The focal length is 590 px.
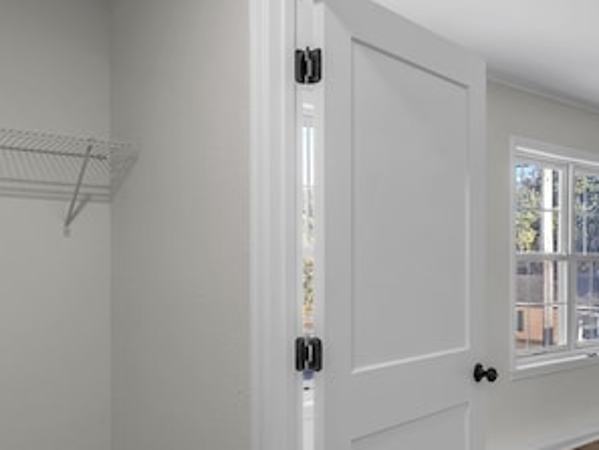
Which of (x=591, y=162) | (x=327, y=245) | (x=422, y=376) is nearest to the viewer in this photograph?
(x=327, y=245)

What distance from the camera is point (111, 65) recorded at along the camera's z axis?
2.17 m

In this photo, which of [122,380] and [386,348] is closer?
[386,348]

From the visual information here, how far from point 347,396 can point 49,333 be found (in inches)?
43.7

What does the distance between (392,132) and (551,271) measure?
3.43 metres

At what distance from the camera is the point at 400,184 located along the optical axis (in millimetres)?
1772

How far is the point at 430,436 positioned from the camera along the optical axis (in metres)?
1.86

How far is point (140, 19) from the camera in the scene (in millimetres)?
1986

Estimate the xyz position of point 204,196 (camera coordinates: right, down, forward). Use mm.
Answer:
(-275, -78, 1665)

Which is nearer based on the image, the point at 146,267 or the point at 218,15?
the point at 218,15

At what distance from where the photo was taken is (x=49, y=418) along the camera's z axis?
6.53 ft

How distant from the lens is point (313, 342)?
4.81 ft

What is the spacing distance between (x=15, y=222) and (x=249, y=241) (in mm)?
966

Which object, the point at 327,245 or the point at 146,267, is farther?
the point at 146,267

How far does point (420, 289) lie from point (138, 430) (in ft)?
3.45

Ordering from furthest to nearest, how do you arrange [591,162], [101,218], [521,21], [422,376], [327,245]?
[591,162], [521,21], [101,218], [422,376], [327,245]

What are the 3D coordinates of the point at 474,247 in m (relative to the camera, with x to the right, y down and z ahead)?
(0.58, 0.08, 2.12)

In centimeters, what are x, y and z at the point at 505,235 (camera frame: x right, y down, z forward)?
(126, 7, 393)

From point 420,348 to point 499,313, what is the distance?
7.27 ft

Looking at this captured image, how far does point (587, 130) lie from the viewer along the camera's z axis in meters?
4.81

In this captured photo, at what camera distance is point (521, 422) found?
4.03 metres

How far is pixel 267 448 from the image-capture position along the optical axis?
1420 millimetres

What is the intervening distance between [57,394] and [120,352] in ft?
0.87
